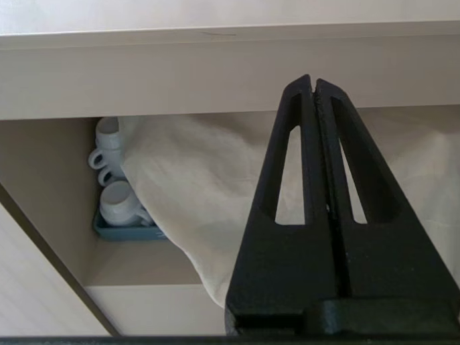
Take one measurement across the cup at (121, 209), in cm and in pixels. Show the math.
Actual span: about 7.9 cm
Endpoints: (107, 186), (131, 225)
Span in the image = sqrt((131 - 107)^2 + (225 - 186)^2) = 46 px
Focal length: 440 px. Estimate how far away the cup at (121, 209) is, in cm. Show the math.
Depth = focal length * actual span / span in the image = 440 * 7.9 / 46 = 75.6 cm
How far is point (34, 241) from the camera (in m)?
0.58
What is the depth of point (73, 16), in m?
0.38
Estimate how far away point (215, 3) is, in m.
0.39
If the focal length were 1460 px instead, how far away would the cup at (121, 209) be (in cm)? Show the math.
Depth = focal length * actual span / span in the image = 1460 * 7.9 / 46 = 250.7 cm
